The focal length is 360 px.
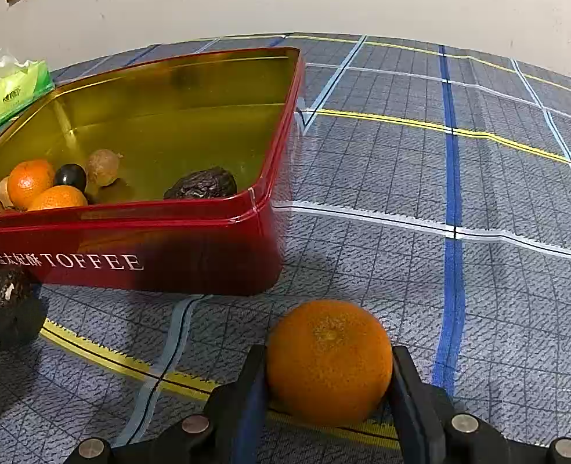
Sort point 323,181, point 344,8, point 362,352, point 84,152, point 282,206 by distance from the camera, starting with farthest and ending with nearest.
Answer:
point 344,8
point 84,152
point 323,181
point 282,206
point 362,352

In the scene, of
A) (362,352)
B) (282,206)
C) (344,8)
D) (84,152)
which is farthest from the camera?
(344,8)

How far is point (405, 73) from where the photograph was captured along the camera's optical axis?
0.322 m

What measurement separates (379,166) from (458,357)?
4.97 inches

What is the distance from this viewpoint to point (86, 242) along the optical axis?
0.135m

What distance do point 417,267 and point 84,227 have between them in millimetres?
144

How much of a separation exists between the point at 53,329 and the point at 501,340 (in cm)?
20.3

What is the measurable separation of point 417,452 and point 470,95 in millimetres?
317

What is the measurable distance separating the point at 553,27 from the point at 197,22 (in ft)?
2.086

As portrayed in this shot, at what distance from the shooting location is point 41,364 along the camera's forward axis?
0.131 meters

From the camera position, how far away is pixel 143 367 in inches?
5.06

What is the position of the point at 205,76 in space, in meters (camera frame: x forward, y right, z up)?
(0.259, -0.065, 0.122)

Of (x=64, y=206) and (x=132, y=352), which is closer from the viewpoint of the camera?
(x=132, y=352)

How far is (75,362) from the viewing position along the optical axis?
5.16 inches

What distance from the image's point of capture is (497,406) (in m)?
0.102

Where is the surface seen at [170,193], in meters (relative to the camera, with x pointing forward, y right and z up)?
(0.165, -0.055, 0.019)

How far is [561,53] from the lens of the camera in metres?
0.426

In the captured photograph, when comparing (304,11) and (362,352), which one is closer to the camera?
(362,352)

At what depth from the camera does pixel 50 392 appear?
121mm

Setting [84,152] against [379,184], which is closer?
[379,184]

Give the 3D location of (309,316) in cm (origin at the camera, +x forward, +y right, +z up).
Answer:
(10.6, 0.7, -2.6)

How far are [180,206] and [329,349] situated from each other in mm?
67

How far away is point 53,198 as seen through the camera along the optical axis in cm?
16.6
